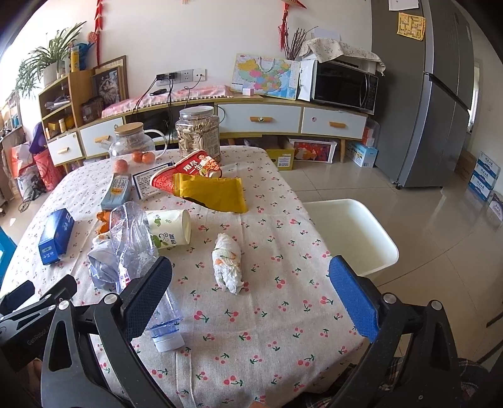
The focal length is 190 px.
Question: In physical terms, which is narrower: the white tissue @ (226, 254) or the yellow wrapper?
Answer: the white tissue

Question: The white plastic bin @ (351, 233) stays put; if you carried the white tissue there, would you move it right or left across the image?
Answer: right

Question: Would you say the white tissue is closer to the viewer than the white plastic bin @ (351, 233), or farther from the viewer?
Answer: closer

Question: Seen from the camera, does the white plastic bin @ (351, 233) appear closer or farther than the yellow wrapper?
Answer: farther

